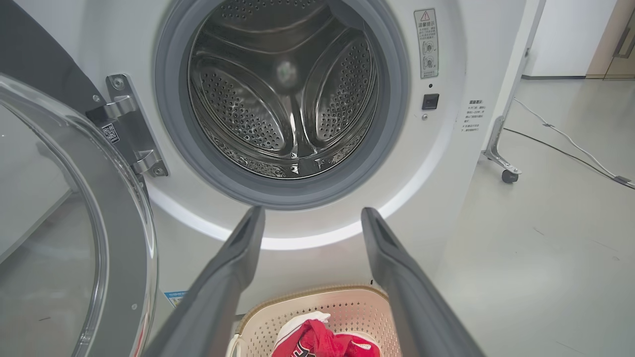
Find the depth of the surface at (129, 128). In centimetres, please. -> 29.0 centimetres
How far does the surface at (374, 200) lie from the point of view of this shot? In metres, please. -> 0.421 metres
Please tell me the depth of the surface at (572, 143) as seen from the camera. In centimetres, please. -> 128.6 centimetres
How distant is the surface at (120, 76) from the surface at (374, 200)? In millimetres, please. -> 393 millimetres
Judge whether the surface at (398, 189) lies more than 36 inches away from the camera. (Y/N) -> N
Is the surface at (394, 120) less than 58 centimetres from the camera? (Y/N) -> Y
